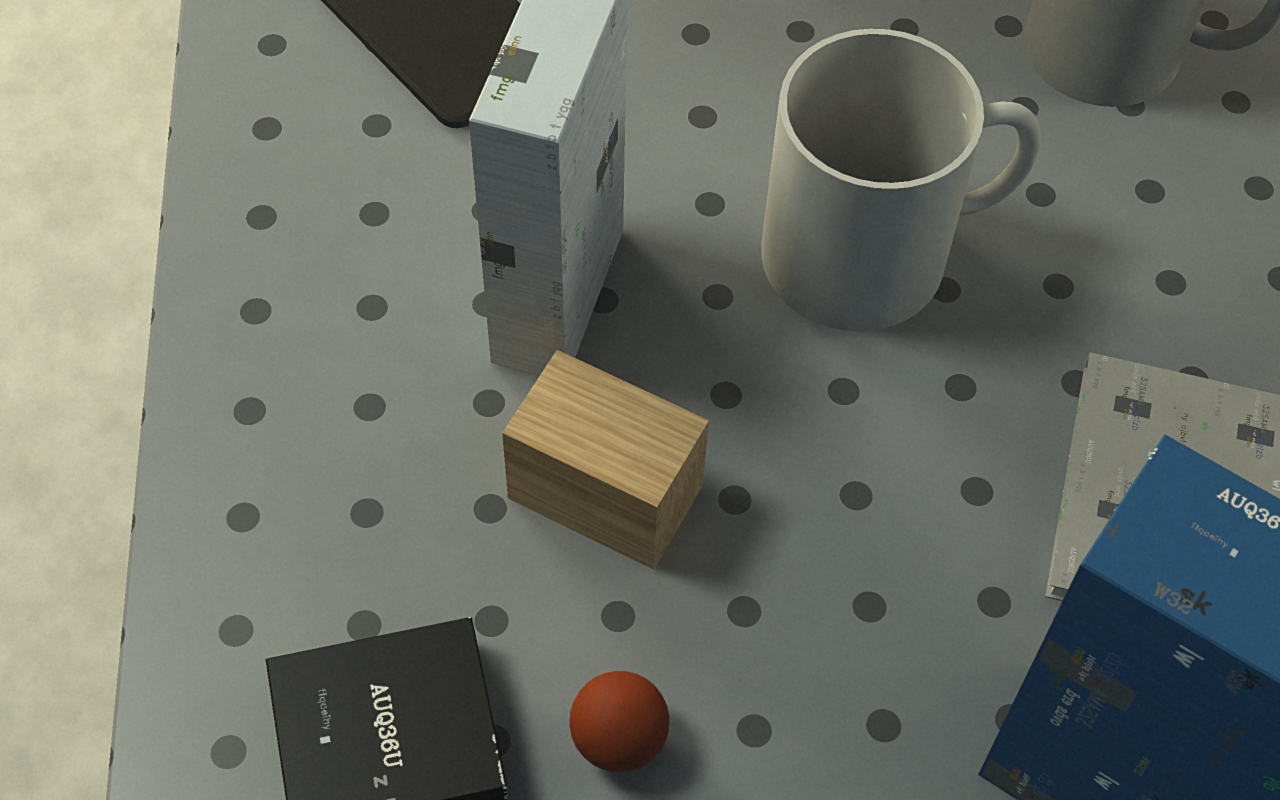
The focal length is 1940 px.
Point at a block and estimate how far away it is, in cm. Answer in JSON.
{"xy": [605, 458], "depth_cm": 78.9}
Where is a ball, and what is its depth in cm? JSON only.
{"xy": [619, 721], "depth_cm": 75.1}
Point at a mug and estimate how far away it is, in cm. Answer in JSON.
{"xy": [885, 135], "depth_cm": 89.7}
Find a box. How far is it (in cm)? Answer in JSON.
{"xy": [550, 175], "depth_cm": 74.3}
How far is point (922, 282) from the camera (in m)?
0.87
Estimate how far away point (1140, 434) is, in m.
0.85
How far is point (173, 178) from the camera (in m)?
0.93
